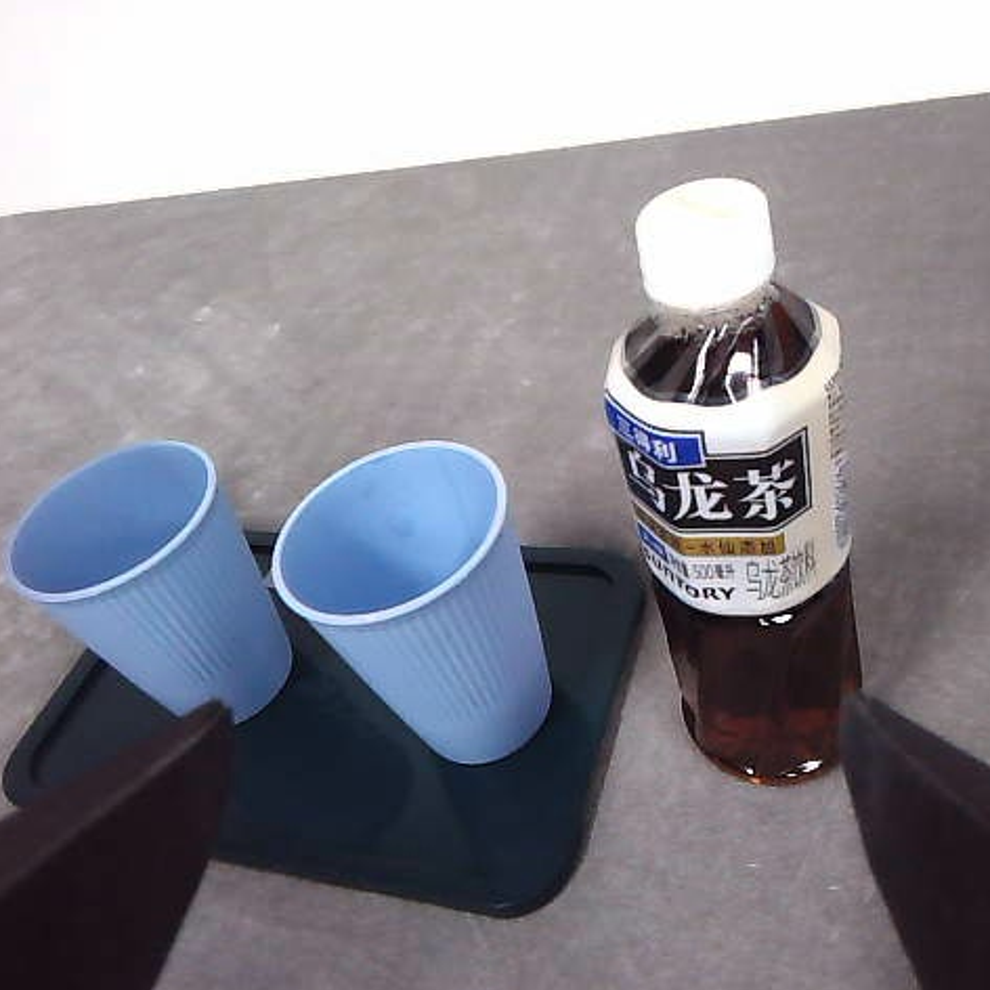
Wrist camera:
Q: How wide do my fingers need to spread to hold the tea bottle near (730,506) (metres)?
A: 0.055 metres
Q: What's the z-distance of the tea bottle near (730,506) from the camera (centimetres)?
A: 23.7 centimetres
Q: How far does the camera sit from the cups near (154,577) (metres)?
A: 0.340 metres
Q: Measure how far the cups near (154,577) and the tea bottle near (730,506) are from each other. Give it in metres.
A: 0.214 metres
